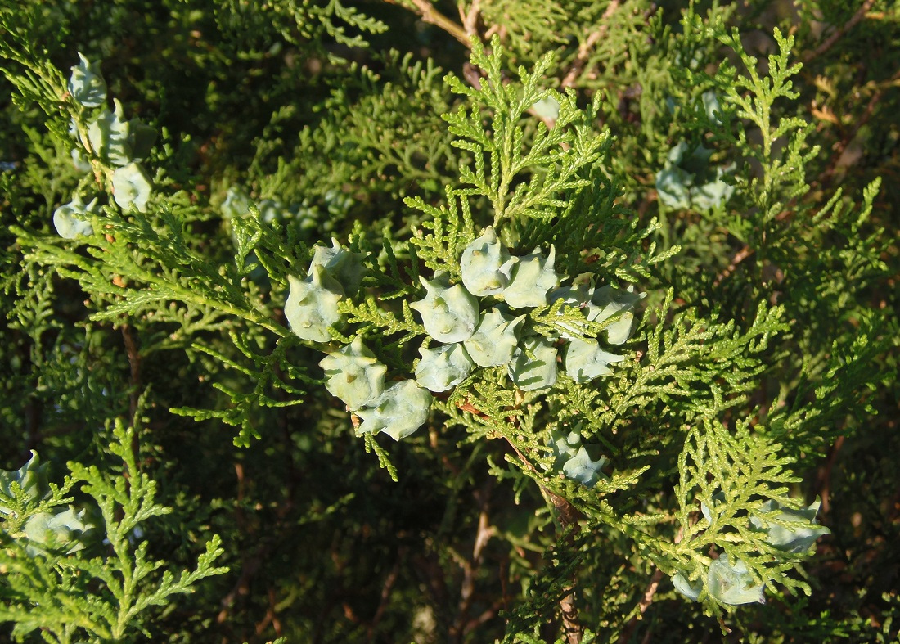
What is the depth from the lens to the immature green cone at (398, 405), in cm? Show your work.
Edge pixels: (360, 433), (422, 387)
Real size across the line of sight ≈ 2.1 cm
Apparent size = √((422 − 360)² + (433 − 387)²) = 77 px
Focal length ≈ 1340 px
Depth = focal length × real size / apparent size = 1340 × 2.1 / 77 = 36.5 cm
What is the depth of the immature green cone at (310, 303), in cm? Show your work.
Edge pixels: (316, 264), (316, 341)
Real size across the line of sight ≈ 2.1 cm
Apparent size = 341 − 264 = 77 px
Depth = focal length × real size / apparent size = 1340 × 2.1 / 77 = 36.5 cm
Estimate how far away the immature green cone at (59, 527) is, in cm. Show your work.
Edge pixels: (27, 539), (94, 523)
Real size across the line of sight ≈ 2.0 cm
Apparent size = √((94 − 27)² + (539 − 523)²) = 69 px
Depth = focal length × real size / apparent size = 1340 × 2.0 / 69 = 38.8 cm
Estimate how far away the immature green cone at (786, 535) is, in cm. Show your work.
Edge pixels: (756, 528), (828, 528)
Real size across the line of sight ≈ 2.1 cm
Apparent size = 828 − 756 = 72 px
Depth = focal length × real size / apparent size = 1340 × 2.1 / 72 = 39.1 cm
